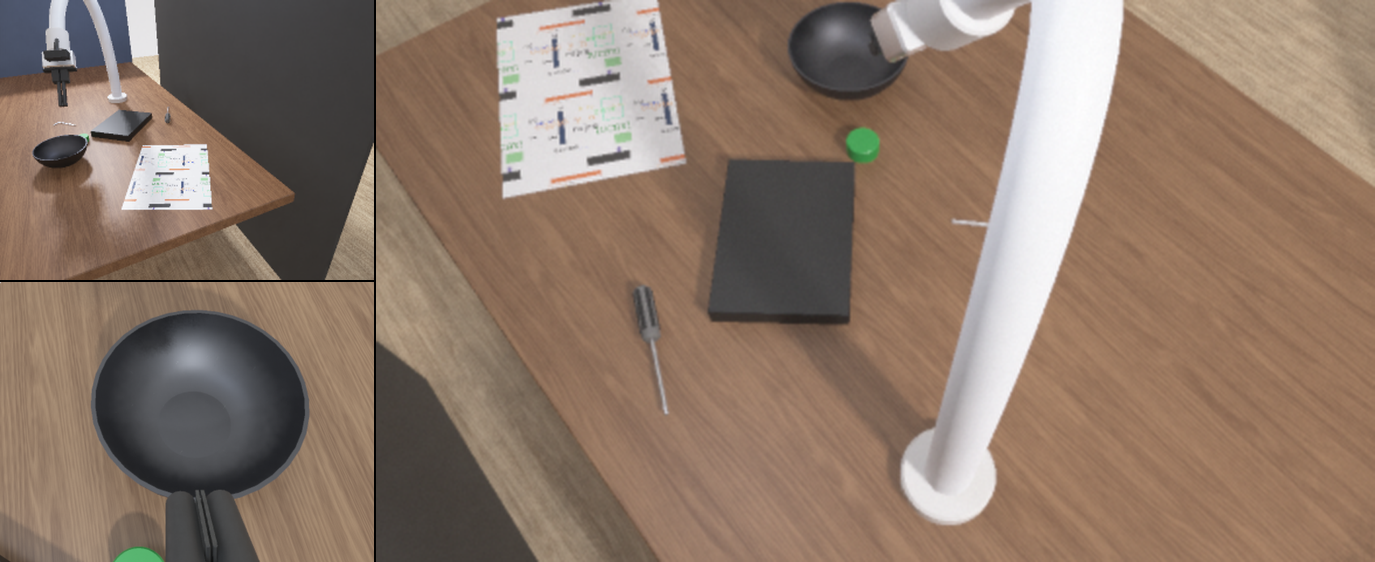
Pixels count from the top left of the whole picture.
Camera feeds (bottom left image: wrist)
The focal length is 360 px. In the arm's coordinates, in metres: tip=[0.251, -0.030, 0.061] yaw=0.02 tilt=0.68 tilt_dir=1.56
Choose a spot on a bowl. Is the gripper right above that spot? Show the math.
Bowl: pixel (199, 405)
Going straight down, the gripper lands at: (182, 549)
Error right in the image ~ 0.020 m
Error up in the image ~ 0.113 m
Image right, in the arm's axes = (cos(yaw), sin(yaw)) = (cos(0.02), sin(0.02)) = (1.000, 0.020)
Image up, in the arm's axes = (-sin(yaw), cos(yaw)) = (-0.020, 1.000)
Move = error right * image right + error up * image up = 0.020 * (1.000, 0.020) + 0.113 * (-0.020, 1.000) = (0.018, 0.113) m
Goal = tip + move = (0.251, -0.030) + (0.018, 0.113) = (0.269, 0.083) m
Length of the move = sqrt(0.018**2 + 0.113**2) = 0.114 m
Lined up (within 0.02 m)? 0.114 >= 0.02, so no
